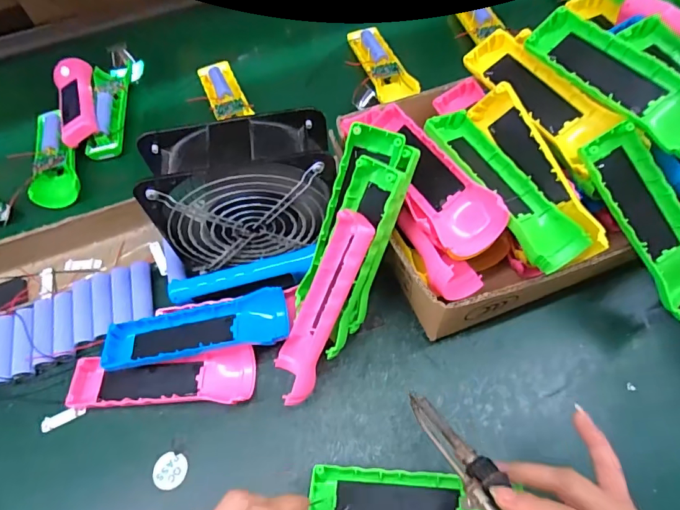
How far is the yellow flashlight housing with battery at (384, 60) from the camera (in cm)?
56.9
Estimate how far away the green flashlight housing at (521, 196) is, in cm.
35.2
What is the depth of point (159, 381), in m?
0.372
